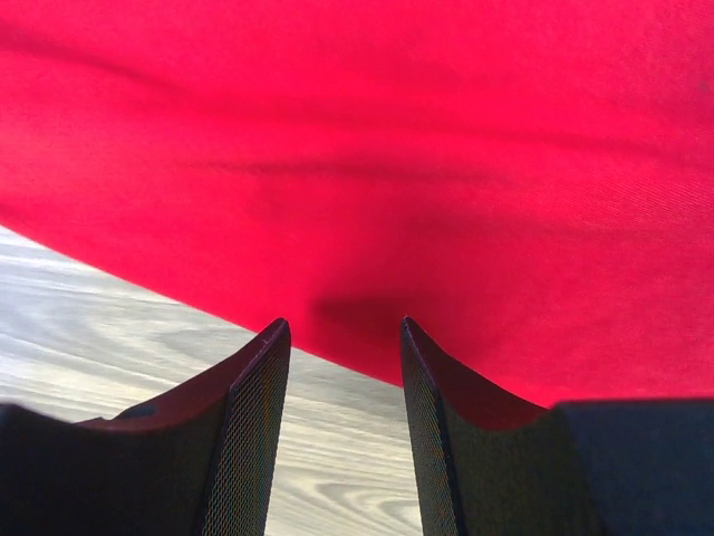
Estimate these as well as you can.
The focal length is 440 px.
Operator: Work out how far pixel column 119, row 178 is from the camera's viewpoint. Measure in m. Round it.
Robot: 0.16 m
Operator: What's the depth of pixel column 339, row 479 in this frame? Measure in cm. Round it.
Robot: 19 cm
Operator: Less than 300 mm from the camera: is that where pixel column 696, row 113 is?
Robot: yep
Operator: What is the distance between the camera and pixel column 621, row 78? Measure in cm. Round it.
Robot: 11 cm
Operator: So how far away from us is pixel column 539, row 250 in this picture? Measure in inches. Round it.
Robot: 5 in
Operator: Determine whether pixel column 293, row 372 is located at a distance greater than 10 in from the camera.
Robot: nope
